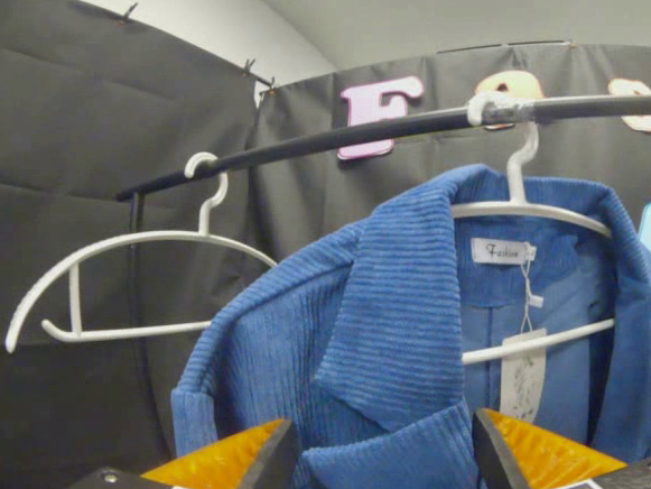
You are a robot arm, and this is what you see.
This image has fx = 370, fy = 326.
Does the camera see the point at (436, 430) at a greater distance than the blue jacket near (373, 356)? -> No.
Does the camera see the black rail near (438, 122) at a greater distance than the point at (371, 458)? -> Yes.
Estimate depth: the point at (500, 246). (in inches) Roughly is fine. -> Approx. 8 in.
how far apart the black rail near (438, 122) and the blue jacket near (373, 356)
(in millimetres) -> Approx. 193 mm.
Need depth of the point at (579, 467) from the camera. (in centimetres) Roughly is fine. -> Approx. 7 cm.
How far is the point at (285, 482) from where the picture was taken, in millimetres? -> Approx. 115 mm.
